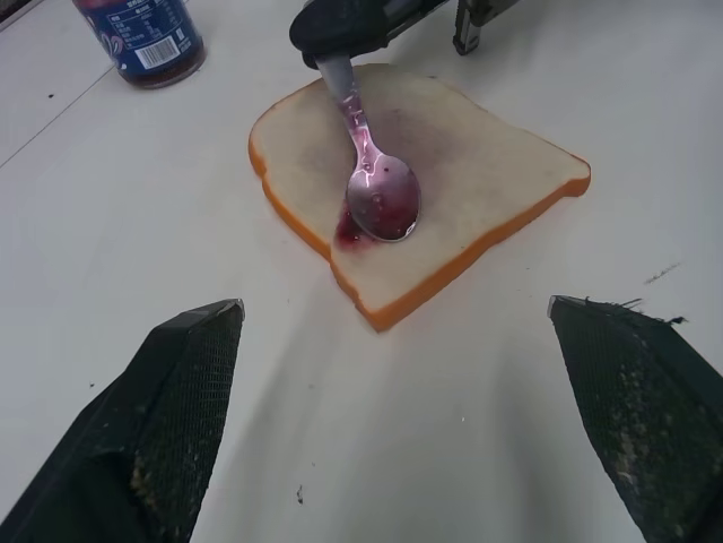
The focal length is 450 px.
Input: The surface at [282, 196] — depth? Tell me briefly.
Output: It's about 7.9 in away.
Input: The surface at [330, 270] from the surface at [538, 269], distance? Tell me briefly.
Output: Approximately 3.2 in.
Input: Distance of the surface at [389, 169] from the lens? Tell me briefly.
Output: Around 7.1 in.
